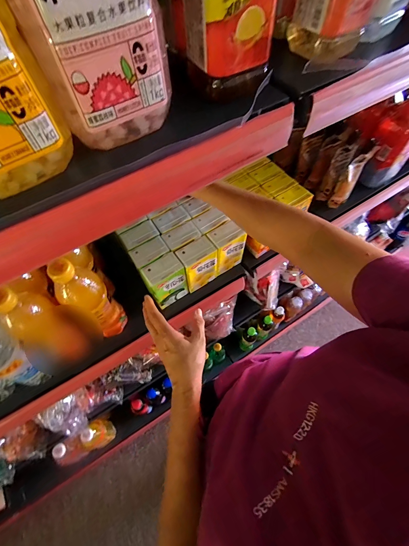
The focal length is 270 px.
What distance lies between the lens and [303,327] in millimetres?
1500

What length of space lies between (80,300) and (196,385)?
0.20m

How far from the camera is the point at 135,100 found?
0.20 m

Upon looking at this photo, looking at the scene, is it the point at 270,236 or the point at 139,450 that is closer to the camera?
the point at 270,236

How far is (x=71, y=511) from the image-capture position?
1154 mm

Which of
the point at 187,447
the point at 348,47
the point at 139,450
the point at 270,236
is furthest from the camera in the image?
the point at 139,450

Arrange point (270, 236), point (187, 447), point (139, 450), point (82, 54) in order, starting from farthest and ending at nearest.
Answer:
point (139, 450)
point (270, 236)
point (187, 447)
point (82, 54)

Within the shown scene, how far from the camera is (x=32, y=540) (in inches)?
44.09

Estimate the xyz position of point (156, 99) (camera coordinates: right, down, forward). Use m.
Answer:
(-0.038, -0.137, 0.213)

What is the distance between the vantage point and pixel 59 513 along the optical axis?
1.15 metres

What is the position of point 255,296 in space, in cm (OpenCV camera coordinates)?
(16.2, 7.5, 85.3)

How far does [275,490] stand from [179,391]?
178mm

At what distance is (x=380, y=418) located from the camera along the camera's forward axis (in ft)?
0.64

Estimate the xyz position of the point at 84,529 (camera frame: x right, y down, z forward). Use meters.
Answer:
(-0.525, 1.122, 1.146)

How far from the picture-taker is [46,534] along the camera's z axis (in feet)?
3.70

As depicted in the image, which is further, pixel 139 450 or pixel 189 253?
pixel 139 450

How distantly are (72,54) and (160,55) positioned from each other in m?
0.06

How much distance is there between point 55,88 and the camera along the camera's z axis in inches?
7.48

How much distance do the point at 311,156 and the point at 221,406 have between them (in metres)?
0.58

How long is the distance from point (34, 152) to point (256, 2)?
200mm

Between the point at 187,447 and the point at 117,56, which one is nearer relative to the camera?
the point at 117,56

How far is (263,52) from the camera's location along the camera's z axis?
0.24 m

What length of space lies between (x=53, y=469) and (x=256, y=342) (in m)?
1.06
